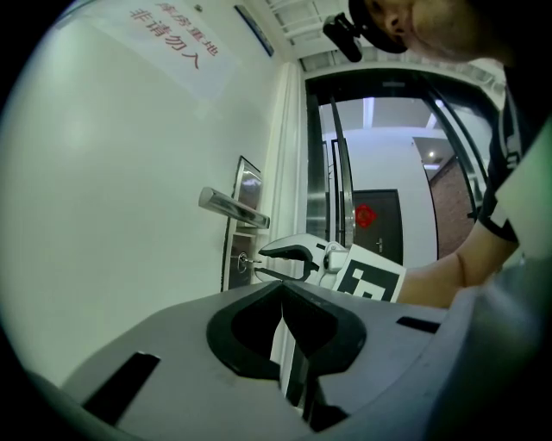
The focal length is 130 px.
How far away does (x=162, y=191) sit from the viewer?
0.418ft

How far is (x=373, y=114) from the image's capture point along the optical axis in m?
2.824

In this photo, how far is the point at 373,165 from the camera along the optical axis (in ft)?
11.036

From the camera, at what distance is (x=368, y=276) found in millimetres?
108

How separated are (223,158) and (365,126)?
487.4 centimetres

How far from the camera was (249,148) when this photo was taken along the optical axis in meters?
0.272

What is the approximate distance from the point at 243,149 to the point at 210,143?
0.281 feet

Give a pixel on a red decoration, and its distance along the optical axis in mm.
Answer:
[366,215], 3899 mm

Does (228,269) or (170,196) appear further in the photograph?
(228,269)

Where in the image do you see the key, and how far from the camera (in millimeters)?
(252, 261), 256 millimeters

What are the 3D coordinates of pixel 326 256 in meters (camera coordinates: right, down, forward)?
(0.063, 0.047, 0.156)

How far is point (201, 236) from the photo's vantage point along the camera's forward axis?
0.579 feet

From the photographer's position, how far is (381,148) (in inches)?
122.63

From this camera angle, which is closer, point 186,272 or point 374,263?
point 374,263

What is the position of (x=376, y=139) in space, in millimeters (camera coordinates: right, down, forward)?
(3128, -2533, 3114)

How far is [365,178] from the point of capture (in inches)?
140.62

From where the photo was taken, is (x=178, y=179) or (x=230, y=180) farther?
(x=230, y=180)

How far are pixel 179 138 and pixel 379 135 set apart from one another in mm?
5073

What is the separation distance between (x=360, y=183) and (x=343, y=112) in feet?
7.747
